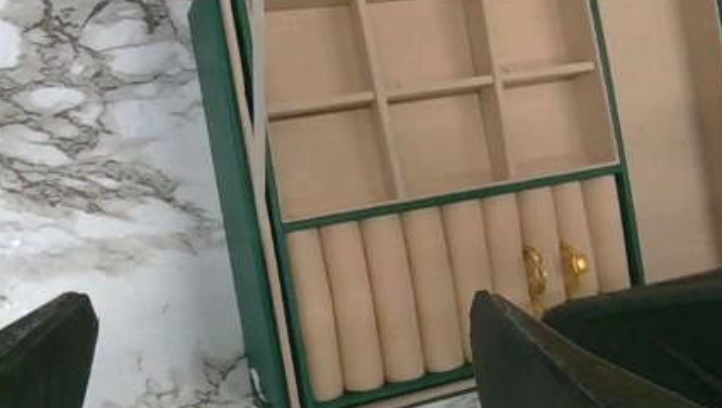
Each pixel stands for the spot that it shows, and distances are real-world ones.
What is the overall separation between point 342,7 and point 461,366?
14.5 centimetres

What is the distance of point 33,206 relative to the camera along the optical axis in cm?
28.6

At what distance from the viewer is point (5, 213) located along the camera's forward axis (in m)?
0.283

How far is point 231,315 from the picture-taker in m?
0.309

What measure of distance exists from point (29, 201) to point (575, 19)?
0.772ft

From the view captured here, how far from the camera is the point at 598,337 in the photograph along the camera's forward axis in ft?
0.730

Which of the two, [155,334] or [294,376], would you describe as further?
[155,334]

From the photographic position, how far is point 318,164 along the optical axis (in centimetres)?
28.1

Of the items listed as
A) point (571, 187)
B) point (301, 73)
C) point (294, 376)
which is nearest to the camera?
point (294, 376)

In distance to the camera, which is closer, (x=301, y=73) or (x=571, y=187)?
(x=301, y=73)

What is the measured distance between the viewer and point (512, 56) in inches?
12.30

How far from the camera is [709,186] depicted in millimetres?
342

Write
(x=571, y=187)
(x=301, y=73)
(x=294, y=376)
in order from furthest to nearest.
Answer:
(x=571, y=187) → (x=301, y=73) → (x=294, y=376)

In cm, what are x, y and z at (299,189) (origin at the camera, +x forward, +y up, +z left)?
(27.7, 0.5, 2.3)

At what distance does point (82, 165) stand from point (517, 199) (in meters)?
0.176

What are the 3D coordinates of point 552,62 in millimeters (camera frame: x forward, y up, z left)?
(317, 60, -81)

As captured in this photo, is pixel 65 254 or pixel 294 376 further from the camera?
pixel 65 254

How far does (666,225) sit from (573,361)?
252 mm

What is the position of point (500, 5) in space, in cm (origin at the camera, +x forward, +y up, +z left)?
(31.1, 8.2, -5.8)

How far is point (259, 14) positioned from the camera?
0.704 feet

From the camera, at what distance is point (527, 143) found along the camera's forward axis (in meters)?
0.312

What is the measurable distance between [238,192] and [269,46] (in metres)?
0.058

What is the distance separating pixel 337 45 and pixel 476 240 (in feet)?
0.303
